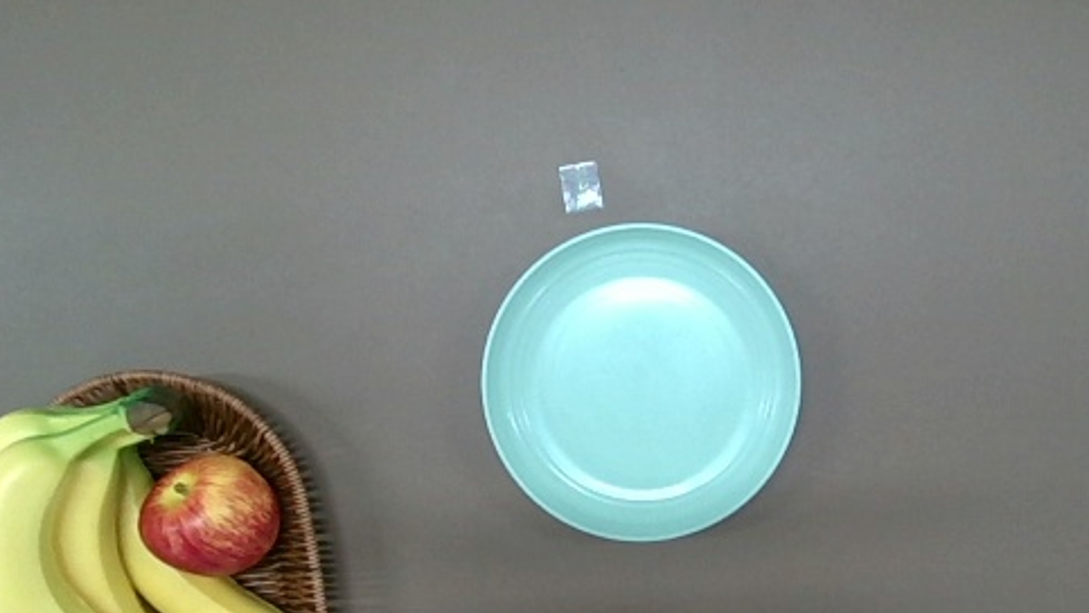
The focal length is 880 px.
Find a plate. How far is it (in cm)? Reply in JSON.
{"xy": [639, 363], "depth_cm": 56.0}
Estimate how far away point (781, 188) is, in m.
0.55
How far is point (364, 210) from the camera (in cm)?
56.2
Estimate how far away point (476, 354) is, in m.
0.57
